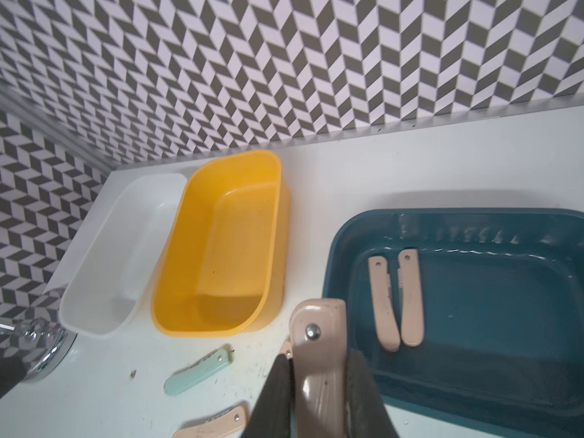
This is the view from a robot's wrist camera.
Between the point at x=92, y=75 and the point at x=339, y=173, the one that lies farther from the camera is the point at x=92, y=75.
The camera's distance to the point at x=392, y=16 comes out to 0.287 m.
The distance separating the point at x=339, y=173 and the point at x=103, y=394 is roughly 0.447 m.
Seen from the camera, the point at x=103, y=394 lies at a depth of 0.339 m.
